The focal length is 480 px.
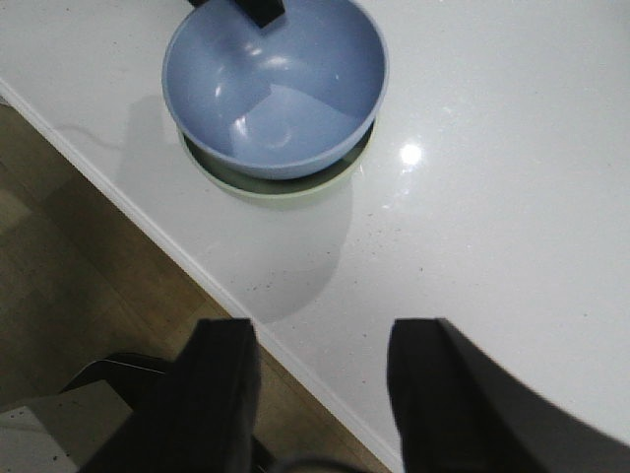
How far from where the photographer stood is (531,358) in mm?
316

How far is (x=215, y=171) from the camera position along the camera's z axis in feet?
1.02

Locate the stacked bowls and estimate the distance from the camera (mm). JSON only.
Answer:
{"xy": [282, 89], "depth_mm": 367}

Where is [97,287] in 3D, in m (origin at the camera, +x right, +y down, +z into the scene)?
(-0.489, 0.142, 1.115)

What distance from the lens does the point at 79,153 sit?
37.8 cm

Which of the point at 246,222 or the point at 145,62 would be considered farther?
the point at 145,62

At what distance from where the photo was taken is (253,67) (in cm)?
35.4

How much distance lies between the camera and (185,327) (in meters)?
1.08

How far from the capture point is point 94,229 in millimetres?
1172

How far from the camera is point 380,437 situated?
0.30m

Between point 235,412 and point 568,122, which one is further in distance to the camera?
point 568,122

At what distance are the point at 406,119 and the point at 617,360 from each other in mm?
223

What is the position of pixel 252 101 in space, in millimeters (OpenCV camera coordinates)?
(-44, -92, 361)

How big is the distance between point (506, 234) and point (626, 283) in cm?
8.4

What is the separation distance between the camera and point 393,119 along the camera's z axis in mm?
391

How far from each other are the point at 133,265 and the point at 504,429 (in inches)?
45.39

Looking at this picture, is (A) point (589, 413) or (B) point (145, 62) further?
(B) point (145, 62)

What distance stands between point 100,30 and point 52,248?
34.38 inches
